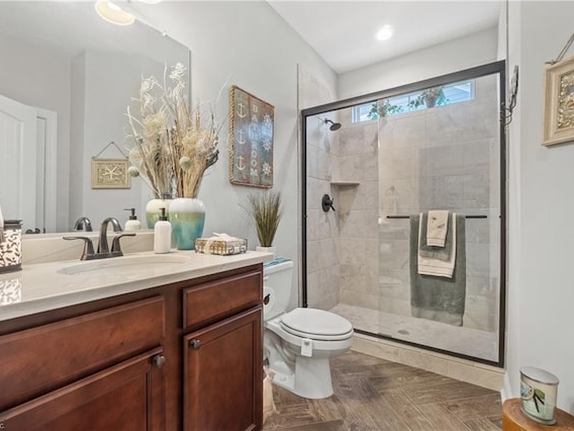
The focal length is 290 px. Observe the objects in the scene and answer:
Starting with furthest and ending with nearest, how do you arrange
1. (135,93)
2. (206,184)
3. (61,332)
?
(206,184), (135,93), (61,332)

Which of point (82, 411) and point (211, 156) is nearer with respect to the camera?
point (82, 411)

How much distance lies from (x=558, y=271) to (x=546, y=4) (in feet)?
3.51

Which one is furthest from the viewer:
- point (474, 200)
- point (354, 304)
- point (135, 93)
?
point (354, 304)

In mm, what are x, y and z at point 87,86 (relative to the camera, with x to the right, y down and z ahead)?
(-859, -555, 1252)

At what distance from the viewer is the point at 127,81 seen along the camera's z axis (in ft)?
4.57

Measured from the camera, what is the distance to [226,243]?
1232 millimetres

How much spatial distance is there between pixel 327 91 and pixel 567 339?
2.71 metres

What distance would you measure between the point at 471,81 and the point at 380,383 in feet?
7.31

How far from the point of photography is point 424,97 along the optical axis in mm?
2439

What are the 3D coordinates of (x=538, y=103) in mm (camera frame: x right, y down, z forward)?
(1050, -467, 1175)

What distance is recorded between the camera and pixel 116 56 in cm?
136

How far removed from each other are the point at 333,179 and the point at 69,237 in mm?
2410

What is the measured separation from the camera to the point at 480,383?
1799mm

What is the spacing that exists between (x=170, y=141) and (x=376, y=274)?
2332 millimetres

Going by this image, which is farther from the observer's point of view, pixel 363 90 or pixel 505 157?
pixel 363 90

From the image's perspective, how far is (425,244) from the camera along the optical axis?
7.18ft

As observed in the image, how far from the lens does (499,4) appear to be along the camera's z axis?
2.13 meters

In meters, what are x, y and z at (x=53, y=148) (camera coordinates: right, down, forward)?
(-0.92, -0.26, 1.14)

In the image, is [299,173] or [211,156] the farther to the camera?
[299,173]

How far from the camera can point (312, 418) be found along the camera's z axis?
1.50 meters

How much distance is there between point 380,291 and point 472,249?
0.88 metres

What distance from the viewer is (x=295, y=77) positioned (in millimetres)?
2536
